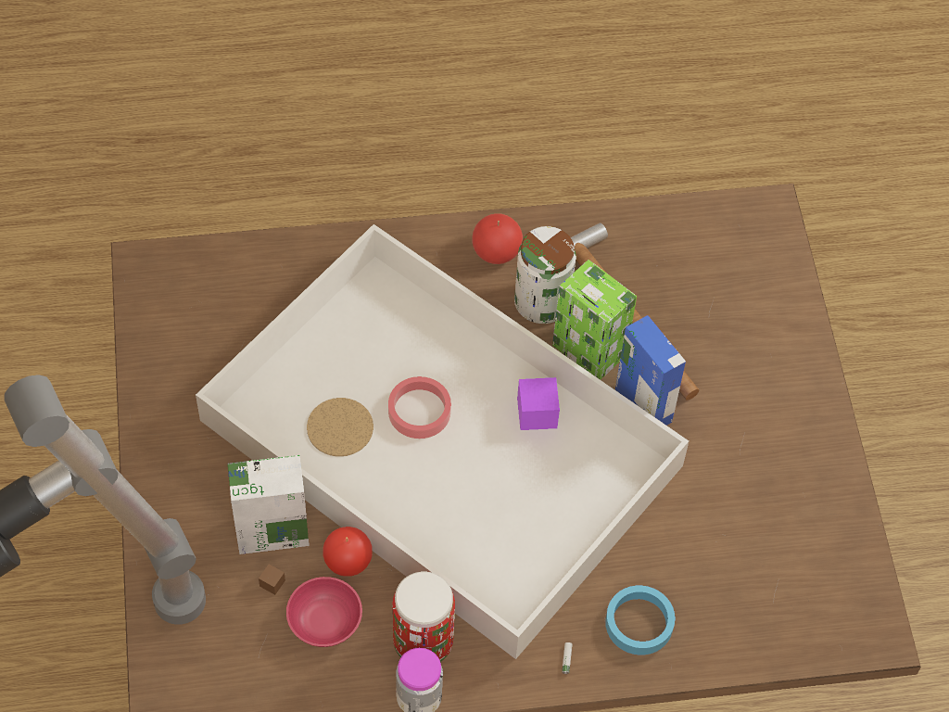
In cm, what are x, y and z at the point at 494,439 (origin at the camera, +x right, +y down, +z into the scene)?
(3.0, 12.5, 295.8)

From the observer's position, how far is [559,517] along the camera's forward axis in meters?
2.893

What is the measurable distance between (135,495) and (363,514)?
41.3 centimetres

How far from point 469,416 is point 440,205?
1174 mm

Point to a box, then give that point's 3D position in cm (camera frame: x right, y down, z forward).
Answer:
(268,503), at (-28.3, 20.3, 273.3)

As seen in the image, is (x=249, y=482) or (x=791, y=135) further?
(x=791, y=135)

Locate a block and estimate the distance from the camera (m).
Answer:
(537, 403), 2.929 m

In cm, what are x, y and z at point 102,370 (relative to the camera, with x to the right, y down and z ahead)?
(-72.0, 2.8, 384.8)

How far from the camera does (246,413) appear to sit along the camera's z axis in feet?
9.743

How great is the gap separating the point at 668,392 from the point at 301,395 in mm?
551

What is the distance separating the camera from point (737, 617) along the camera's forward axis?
2820 mm

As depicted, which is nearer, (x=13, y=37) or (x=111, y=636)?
(x=111, y=636)

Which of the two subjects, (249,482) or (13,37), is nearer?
(249,482)

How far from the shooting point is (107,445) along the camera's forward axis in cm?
376.1

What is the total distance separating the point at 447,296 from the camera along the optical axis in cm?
305.7

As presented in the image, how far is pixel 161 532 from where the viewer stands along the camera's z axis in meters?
2.587

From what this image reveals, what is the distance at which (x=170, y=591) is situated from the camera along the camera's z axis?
2.729 m

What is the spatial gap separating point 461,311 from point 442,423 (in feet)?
0.674

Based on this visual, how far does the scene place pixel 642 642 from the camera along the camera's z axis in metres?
2.770
